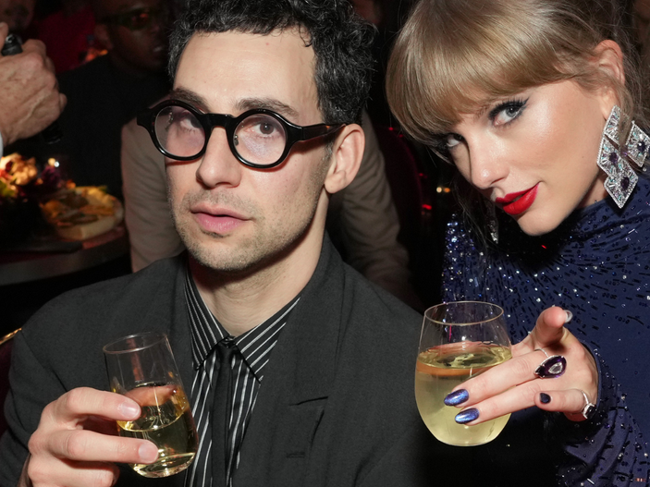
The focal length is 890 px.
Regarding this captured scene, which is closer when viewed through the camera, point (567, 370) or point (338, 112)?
point (567, 370)

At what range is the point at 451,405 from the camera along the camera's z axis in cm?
105

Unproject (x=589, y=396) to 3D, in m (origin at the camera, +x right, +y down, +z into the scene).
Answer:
(0.34, 0.20, 1.11)

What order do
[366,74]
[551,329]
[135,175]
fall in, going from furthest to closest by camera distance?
[135,175]
[366,74]
[551,329]

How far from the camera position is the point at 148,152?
3336 millimetres

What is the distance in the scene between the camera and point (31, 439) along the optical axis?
1.24 meters

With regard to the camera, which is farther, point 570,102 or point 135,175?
point 135,175

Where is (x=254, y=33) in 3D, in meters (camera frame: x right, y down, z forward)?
(-0.13, -0.38, 1.64)

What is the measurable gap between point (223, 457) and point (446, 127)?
0.72 m

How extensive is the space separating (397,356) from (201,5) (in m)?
0.76

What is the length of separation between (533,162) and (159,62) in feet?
11.4

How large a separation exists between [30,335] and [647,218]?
115 centimetres

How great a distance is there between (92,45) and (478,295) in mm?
5120

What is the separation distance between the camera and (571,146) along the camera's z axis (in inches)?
58.3

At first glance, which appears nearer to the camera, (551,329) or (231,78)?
(551,329)

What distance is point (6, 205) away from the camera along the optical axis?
12.1 ft

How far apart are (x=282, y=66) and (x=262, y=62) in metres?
0.04

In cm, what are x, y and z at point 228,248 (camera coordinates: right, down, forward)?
(-17, 1, 160)

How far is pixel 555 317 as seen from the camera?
102 centimetres

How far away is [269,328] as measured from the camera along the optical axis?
169 centimetres

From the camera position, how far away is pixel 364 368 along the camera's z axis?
1.59 meters

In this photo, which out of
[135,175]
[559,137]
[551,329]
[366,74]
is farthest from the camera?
[135,175]

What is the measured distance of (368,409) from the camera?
1546 mm
